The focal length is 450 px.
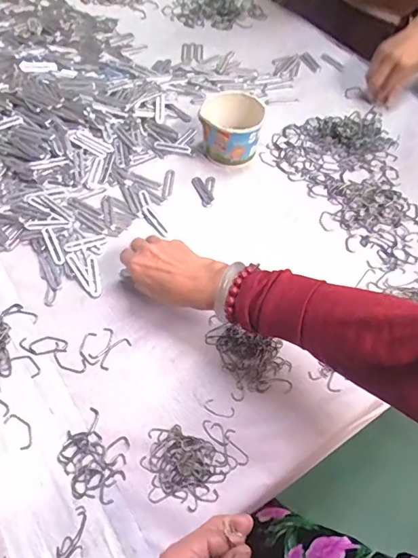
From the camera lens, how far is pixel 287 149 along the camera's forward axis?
0.71m

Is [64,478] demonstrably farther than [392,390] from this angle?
Yes

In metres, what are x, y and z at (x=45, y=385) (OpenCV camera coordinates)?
(-0.174, 0.113, 0.476)

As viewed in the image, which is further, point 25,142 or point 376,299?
point 25,142

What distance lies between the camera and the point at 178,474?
431mm

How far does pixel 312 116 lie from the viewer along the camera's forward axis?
2.462 ft

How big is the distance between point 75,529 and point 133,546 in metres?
0.06

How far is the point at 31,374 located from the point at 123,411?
11.0cm

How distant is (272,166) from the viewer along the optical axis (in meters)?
0.69

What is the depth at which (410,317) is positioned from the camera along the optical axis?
340mm

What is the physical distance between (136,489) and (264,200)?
413mm

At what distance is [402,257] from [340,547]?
389mm

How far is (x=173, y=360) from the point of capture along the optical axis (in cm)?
49.9

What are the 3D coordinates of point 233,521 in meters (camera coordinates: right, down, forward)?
(0.015, 0.149, 0.275)

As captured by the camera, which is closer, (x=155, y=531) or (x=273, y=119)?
(x=155, y=531)

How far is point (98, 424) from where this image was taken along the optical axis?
0.46m

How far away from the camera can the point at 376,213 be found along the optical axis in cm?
64.5

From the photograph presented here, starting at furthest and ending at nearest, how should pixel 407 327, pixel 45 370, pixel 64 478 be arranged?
pixel 45 370, pixel 64 478, pixel 407 327

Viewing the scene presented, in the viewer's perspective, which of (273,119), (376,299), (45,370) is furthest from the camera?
(273,119)

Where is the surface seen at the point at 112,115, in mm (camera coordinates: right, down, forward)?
(-149, -254, 693)

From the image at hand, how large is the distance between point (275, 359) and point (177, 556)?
28.9 centimetres

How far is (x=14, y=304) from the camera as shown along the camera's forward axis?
52.8cm

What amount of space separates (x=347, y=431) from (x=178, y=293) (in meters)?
0.23
